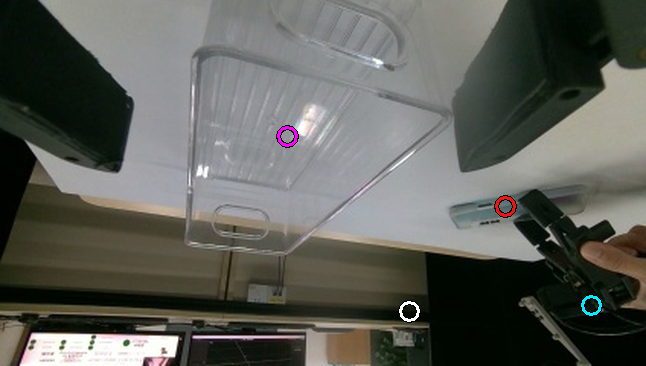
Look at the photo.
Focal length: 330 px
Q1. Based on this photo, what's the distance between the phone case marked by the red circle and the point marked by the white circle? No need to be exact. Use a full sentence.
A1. The vector from the phone case marked by the red circle to the point marked by the white circle has a length of 40 in.

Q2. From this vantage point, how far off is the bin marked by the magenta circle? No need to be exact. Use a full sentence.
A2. The photo places the bin marked by the magenta circle at a depth of 11 in.

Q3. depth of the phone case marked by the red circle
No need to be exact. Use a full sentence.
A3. The camera sees the phone case marked by the red circle at a depth of 16 in.

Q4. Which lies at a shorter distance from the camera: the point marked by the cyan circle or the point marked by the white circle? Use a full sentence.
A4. Of the point marked by the cyan circle and the point marked by the white circle, the camera is closer to the point marked by the cyan circle.

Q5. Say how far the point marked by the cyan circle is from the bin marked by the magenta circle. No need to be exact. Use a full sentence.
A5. The distance from the point marked by the cyan circle to the bin marked by the magenta circle is 13 in.

